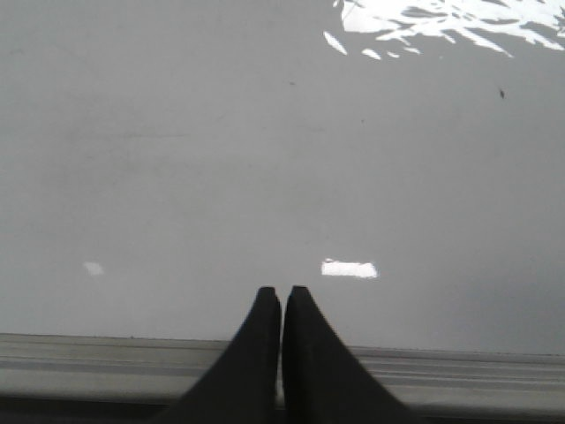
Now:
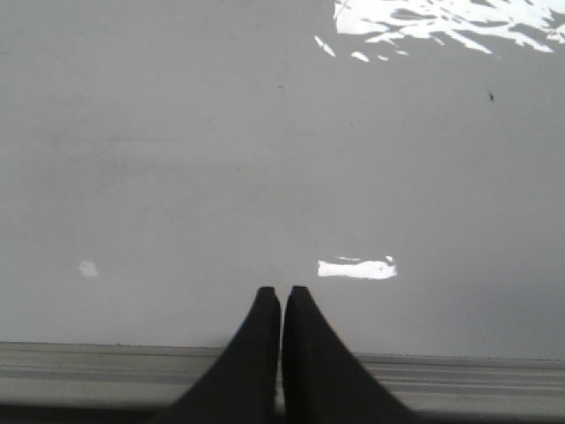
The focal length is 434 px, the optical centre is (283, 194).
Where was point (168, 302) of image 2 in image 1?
[179, 296]
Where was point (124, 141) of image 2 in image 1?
[136, 137]
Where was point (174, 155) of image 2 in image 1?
[186, 151]
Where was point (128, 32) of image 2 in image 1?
[141, 29]
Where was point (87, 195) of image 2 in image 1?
[100, 190]
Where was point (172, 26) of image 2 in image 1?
[184, 24]
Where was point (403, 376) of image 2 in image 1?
[413, 370]
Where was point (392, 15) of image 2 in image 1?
[403, 13]
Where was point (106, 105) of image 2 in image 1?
[119, 101]
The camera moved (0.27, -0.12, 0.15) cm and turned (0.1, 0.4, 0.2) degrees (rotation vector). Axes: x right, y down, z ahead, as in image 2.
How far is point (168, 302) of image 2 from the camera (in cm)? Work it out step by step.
Match in image 1: (179, 296)
Lens distortion: small
Corrected for the turn = (179, 296) rotated by (-0.1, -0.4, -0.2) degrees = (176, 297)
Parallax in x = 176 - 168 = 8 px, too small to triangulate
Depth ≈ 15.2 cm
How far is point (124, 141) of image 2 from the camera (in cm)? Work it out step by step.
Match in image 1: (136, 137)
Lens distortion: small
Corrected for the turn = (136, 137) rotated by (-0.1, -0.4, -0.2) degrees = (132, 138)
Parallax in x = 132 - 124 = 8 px, too small to triangulate
Depth ≈ 15.8 cm
